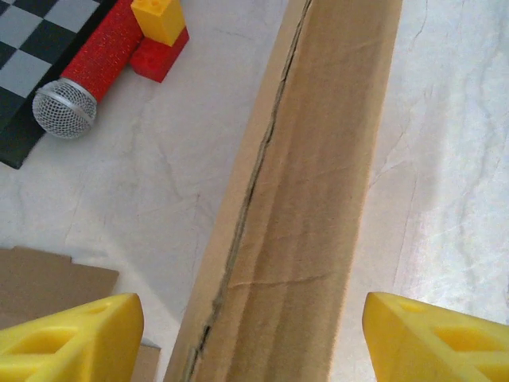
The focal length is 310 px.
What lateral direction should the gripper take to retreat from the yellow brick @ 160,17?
Right
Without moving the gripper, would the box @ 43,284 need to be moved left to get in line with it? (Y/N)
N
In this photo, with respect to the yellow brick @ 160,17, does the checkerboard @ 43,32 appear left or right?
Left
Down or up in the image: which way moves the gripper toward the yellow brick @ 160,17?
Up
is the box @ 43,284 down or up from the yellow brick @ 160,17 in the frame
Down
